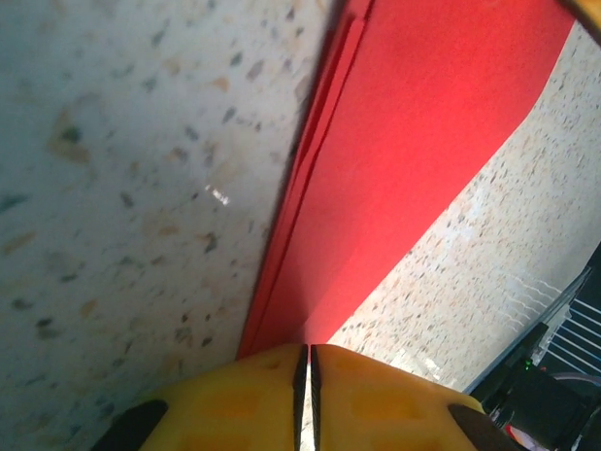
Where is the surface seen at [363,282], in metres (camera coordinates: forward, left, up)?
(0.101, -0.017, -0.015)

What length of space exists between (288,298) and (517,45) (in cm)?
8.6

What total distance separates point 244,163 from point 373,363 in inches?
1.90

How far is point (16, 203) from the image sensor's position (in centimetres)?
4.0

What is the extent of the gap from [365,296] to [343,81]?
0.063 meters

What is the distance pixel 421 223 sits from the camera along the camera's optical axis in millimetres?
108

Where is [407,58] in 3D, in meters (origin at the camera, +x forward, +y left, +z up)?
(0.070, -0.020, 0.031)

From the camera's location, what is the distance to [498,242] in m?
0.171

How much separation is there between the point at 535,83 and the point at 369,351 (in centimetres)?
9.9

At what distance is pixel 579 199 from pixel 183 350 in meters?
0.287

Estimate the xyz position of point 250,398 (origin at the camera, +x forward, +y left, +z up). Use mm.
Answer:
(66, 9, -30)

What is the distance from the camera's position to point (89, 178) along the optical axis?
0.044 meters

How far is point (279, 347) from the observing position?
0.277ft

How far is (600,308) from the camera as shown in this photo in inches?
23.40

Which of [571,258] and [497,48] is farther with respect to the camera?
[571,258]

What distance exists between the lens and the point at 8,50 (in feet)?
0.112

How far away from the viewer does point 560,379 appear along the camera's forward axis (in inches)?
15.60

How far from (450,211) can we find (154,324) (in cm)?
9.3

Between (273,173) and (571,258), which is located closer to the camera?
(273,173)

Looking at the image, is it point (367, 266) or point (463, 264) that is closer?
point (367, 266)

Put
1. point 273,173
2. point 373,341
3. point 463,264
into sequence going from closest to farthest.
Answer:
1. point 273,173
2. point 373,341
3. point 463,264

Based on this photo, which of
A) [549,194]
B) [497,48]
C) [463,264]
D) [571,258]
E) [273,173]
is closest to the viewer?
[273,173]

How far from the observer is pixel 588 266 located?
0.589 metres
